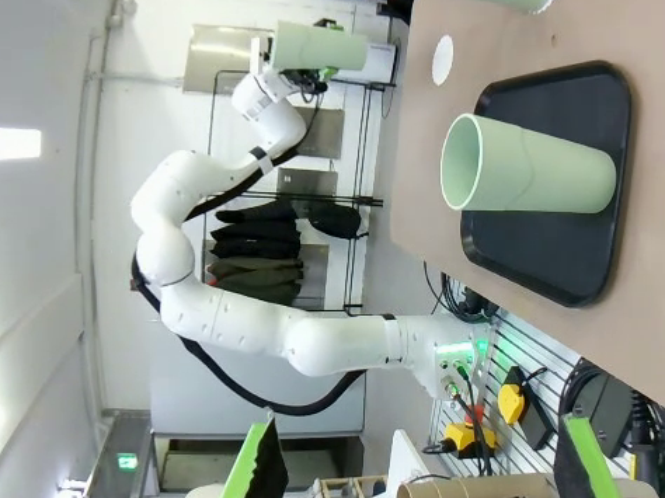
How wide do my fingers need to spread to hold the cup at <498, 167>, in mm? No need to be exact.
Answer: 74 millimetres or so.
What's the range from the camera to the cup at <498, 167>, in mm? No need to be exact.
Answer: Estimated at 415 millimetres.
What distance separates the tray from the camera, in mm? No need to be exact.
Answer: It's about 563 millimetres away.
